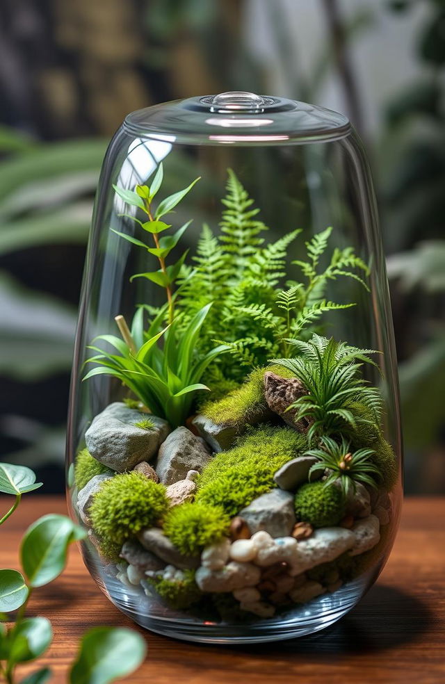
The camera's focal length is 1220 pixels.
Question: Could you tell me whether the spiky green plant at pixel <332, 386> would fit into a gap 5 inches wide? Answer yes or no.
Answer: Yes.

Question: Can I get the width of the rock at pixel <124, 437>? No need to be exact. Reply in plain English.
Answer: Something like 2 inches.

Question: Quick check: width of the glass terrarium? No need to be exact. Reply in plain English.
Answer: About 7 inches.

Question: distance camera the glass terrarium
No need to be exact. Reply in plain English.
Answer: Looks like 28 inches.

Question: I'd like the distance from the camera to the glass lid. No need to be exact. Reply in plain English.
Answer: Maybe 27 inches.

